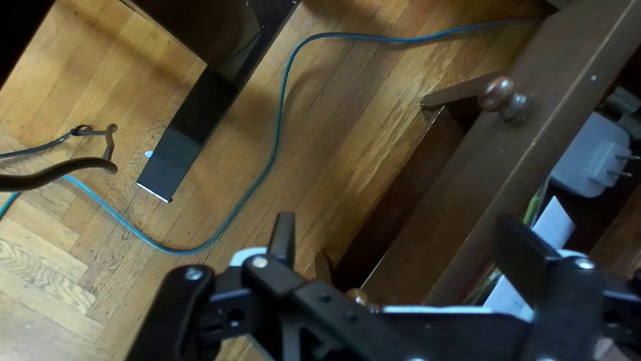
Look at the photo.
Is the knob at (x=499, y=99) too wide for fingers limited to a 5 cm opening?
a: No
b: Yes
a

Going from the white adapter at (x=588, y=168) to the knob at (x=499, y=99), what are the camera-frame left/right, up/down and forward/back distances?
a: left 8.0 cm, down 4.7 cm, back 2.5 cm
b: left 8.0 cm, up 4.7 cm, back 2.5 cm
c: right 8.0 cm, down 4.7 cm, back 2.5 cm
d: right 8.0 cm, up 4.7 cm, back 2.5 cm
b

